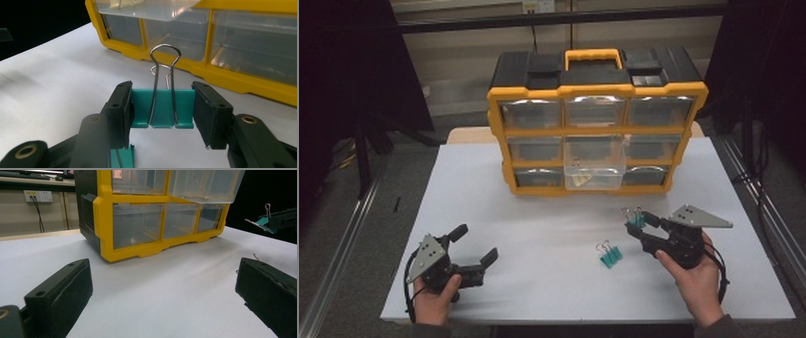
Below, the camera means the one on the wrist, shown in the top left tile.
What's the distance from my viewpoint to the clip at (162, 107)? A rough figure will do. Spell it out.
nine centimetres
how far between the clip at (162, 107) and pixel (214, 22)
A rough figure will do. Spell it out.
fifteen centimetres
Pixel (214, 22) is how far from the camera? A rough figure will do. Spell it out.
eighteen centimetres
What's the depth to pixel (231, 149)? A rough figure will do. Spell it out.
seven centimetres
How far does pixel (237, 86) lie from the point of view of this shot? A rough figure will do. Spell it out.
twenty-one centimetres
